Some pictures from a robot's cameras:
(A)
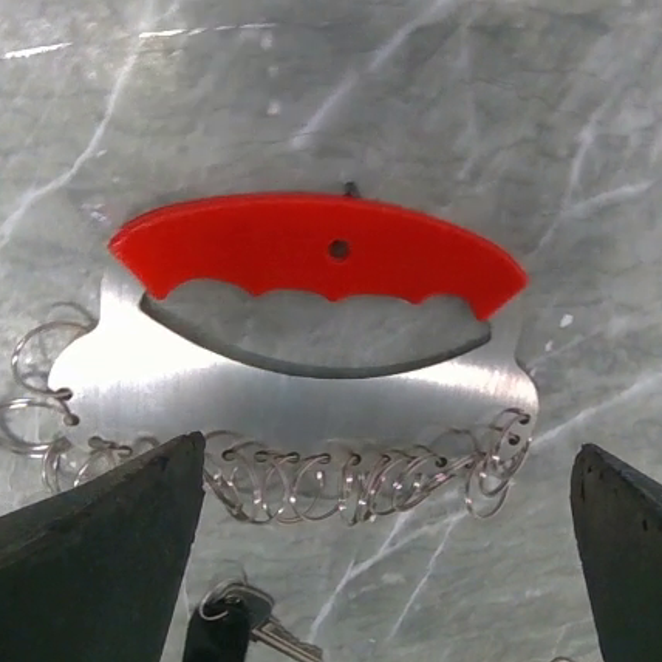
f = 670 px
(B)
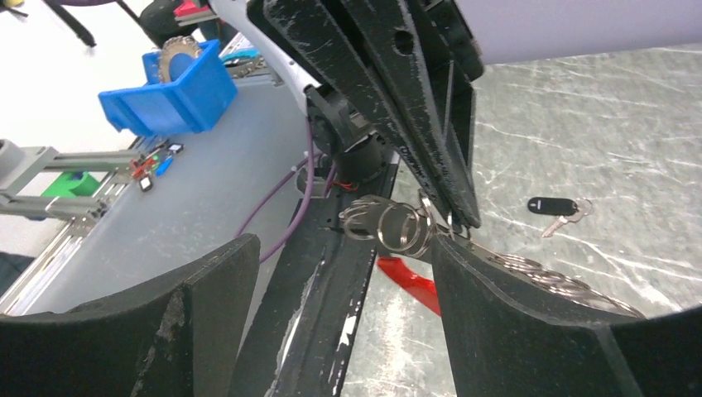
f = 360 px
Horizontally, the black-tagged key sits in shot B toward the right.
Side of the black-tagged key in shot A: left.
